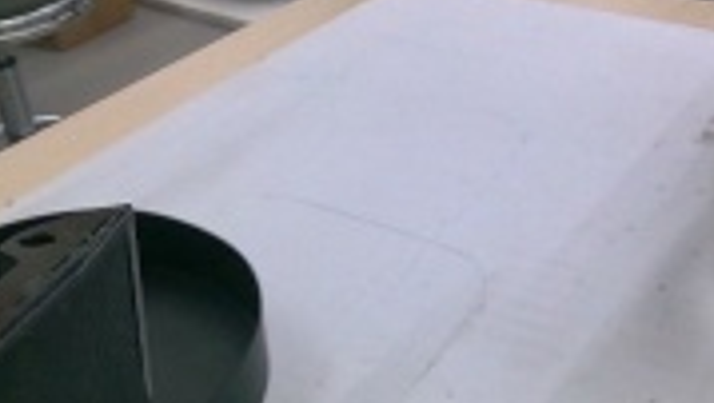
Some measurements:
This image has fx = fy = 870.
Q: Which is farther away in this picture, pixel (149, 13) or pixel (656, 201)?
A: pixel (149, 13)
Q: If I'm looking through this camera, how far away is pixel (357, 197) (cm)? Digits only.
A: 43.9
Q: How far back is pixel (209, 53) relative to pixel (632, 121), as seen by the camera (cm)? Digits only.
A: 16.1
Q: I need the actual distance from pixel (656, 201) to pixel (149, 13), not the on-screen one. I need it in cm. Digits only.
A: 224.6
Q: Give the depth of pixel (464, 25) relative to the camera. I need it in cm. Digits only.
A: 62.2
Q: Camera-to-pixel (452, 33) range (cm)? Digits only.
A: 61.4
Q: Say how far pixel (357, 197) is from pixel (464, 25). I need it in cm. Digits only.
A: 23.5
